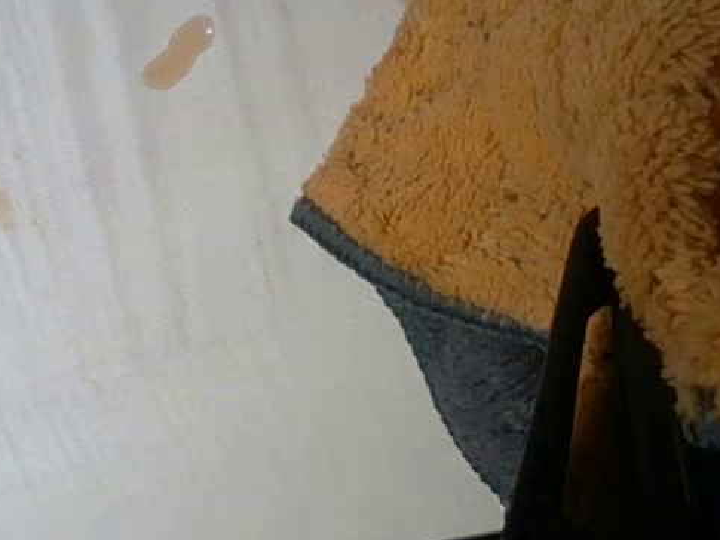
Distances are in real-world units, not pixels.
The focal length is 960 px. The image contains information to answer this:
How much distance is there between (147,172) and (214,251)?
0.030 metres

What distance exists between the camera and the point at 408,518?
27.2 centimetres

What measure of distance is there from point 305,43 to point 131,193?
0.073 metres

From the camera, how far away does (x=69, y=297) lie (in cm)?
31.8

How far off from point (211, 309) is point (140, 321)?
26 millimetres

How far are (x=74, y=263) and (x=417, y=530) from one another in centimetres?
13.1

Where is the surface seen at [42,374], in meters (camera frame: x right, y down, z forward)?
(-0.095, 0.033, 0.329)

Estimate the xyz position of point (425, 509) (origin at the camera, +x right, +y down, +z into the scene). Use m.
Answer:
(0.018, 0.066, 0.268)

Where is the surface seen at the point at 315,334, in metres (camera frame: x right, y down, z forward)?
(-0.011, 0.018, 0.277)

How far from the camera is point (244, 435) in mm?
295

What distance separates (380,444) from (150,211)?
3.74 inches

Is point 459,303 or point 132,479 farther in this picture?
point 132,479

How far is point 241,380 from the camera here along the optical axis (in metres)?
0.292

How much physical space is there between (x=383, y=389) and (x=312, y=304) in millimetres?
31

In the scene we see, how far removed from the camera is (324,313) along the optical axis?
0.900ft

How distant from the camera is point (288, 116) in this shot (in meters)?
0.269

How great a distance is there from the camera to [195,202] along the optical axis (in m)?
0.289

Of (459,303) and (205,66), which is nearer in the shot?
(459,303)

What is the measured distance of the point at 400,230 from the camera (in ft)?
0.502

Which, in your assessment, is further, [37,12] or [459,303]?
[37,12]

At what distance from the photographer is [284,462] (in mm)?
289
